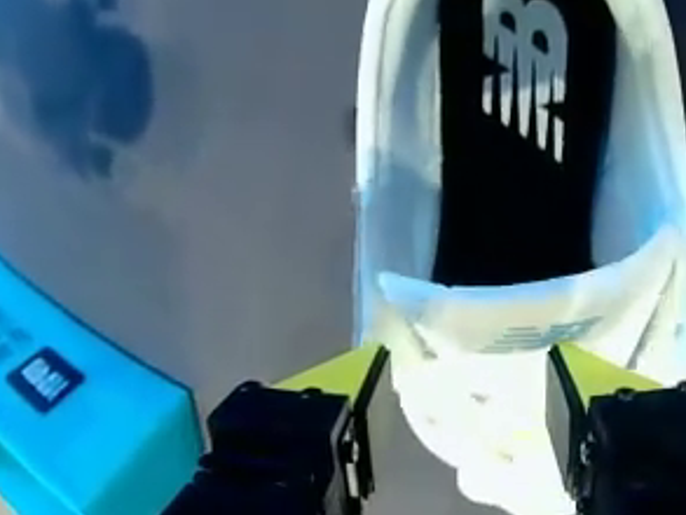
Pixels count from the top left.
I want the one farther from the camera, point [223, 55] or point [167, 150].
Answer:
point [167, 150]
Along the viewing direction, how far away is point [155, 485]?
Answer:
33.8 cm
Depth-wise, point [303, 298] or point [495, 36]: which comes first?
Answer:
point [495, 36]
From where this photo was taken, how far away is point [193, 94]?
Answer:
25.2 cm
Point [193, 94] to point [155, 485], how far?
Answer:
28.4 cm
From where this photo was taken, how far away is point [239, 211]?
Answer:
27.1 cm
